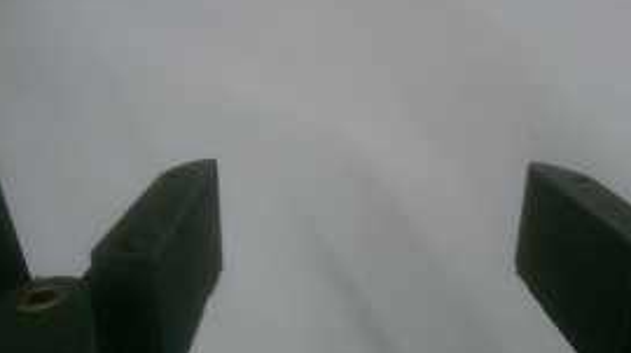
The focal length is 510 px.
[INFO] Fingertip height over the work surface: 79 millimetres
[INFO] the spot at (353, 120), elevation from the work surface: 0 millimetres
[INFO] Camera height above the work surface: 182 millimetres
